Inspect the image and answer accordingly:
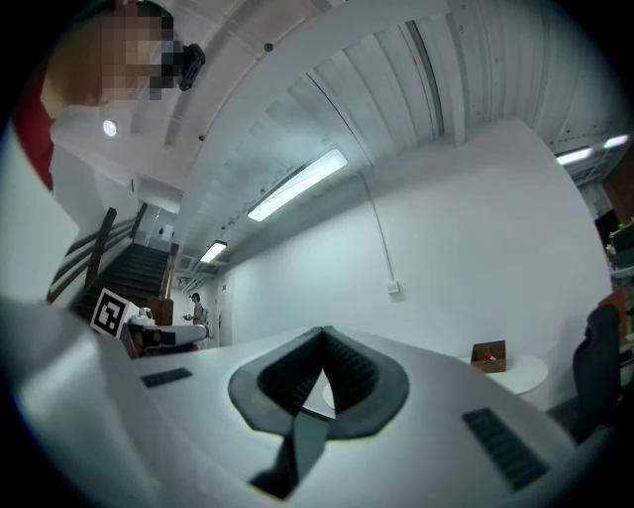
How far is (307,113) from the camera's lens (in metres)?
0.960

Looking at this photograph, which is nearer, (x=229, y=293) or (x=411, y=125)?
(x=411, y=125)

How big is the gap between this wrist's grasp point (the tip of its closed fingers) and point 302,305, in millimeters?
1633

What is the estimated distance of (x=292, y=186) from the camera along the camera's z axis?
124.2 centimetres

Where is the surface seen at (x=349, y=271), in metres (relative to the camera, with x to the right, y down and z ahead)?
(0.265, 0.179, 1.385)

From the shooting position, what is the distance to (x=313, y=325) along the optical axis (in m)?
1.468

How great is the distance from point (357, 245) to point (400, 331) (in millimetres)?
836

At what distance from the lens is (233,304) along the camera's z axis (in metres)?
2.777

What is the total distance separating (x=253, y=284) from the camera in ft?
7.967

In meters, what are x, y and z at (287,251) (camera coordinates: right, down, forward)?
(-0.462, -0.013, 2.040)

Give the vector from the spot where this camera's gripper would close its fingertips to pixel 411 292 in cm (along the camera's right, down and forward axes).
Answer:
(69.2, 24.8, 90.3)

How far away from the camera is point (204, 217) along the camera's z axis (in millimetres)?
2046

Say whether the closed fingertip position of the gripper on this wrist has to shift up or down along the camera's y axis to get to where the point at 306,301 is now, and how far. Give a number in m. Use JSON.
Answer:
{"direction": "down", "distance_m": 0.489}

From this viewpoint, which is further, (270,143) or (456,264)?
(270,143)

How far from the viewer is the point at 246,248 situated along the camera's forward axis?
2950 millimetres

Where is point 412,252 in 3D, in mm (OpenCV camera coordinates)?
(725, 1, 1075)

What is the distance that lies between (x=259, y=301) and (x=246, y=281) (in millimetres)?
645

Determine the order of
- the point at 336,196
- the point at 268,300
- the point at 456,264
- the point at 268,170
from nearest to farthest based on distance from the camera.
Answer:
1. the point at 456,264
2. the point at 268,170
3. the point at 336,196
4. the point at 268,300

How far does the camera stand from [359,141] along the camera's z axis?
1.227m

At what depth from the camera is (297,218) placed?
209.2 cm

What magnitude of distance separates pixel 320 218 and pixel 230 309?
276.2cm

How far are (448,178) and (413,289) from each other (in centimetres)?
100.9

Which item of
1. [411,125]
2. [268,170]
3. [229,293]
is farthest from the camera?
[229,293]

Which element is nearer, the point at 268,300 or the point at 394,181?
the point at 394,181

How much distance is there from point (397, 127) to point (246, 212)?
221.3 cm

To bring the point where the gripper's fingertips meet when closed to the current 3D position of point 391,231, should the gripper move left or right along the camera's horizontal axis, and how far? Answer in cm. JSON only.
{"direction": "right", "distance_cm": 62.3}

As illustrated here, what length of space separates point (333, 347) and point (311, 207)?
1.998 m
